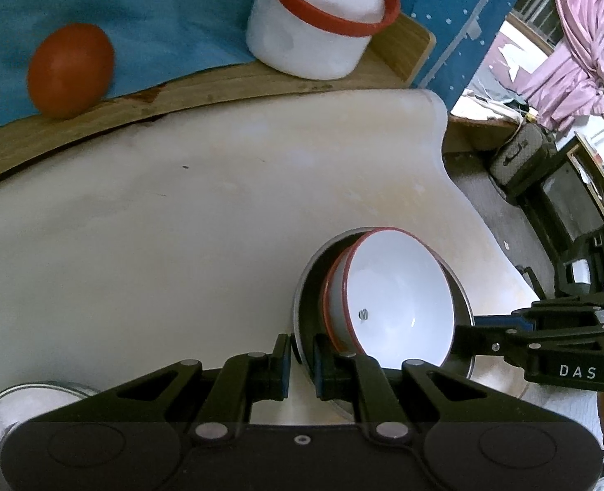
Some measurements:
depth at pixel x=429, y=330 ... 0.17 m
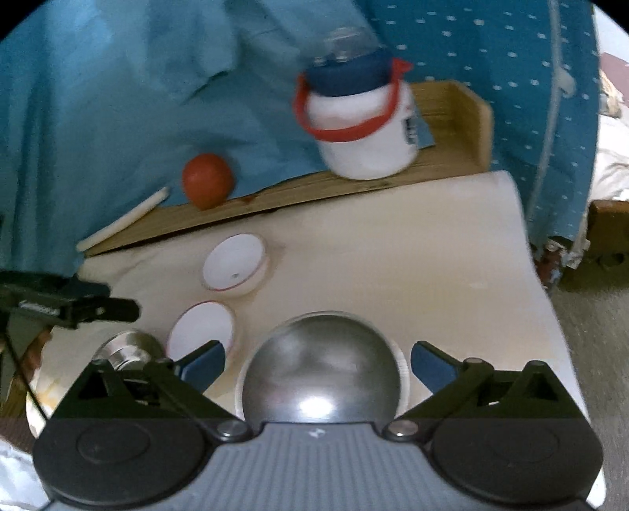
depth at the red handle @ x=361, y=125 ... 0.22 m
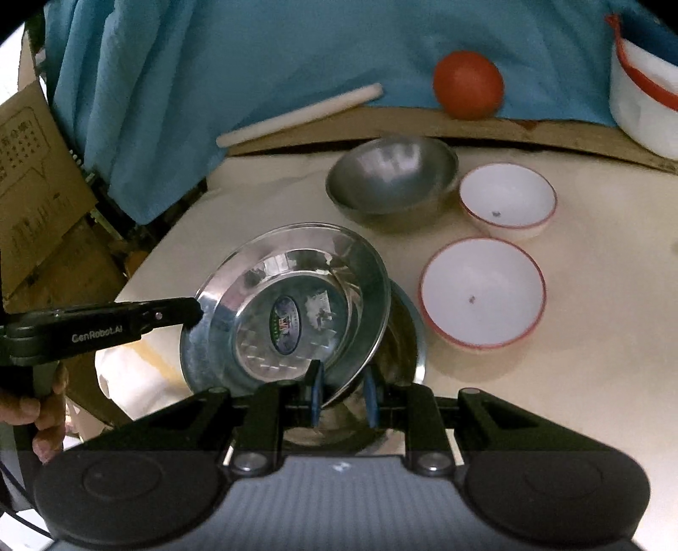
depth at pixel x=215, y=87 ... 0.32 m
